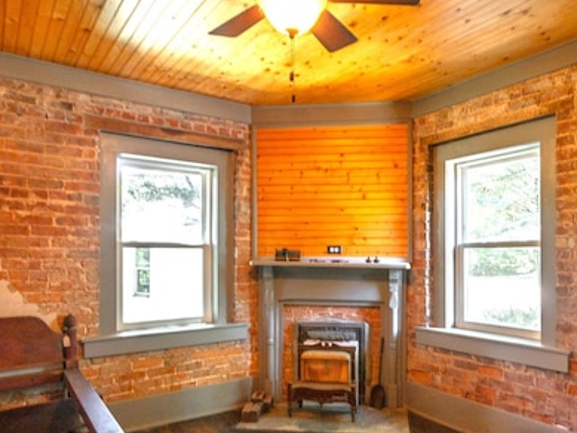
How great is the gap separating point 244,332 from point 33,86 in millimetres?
2601

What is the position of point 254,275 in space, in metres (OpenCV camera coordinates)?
(-0.32, 0.58, 4.34)

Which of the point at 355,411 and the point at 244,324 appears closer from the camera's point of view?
the point at 355,411

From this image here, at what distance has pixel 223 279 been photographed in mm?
4281

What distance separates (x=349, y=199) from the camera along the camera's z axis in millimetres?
4152

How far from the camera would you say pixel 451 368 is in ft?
11.5

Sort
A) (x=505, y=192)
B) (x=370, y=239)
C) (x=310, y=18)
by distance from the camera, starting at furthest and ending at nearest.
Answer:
1. (x=370, y=239)
2. (x=505, y=192)
3. (x=310, y=18)

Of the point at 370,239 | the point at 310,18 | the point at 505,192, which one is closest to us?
the point at 310,18

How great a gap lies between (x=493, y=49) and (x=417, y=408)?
2.99 metres

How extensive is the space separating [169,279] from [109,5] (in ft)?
7.37

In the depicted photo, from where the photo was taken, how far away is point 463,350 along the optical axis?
3.40 meters

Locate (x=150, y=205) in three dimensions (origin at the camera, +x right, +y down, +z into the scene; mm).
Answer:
(-1201, -81, 4100)

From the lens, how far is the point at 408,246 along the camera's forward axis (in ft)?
13.0

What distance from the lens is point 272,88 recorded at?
3.98 meters

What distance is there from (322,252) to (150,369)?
181cm

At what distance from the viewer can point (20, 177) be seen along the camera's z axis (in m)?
3.52

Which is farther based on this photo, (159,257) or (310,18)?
(159,257)

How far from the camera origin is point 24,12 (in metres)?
2.91

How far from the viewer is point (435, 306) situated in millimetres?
3786

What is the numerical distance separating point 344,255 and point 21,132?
272 cm

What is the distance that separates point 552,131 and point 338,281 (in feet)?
7.05

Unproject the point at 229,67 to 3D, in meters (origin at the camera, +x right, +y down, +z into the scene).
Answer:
(-0.44, -1.13, 3.58)

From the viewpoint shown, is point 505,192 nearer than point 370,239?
Yes
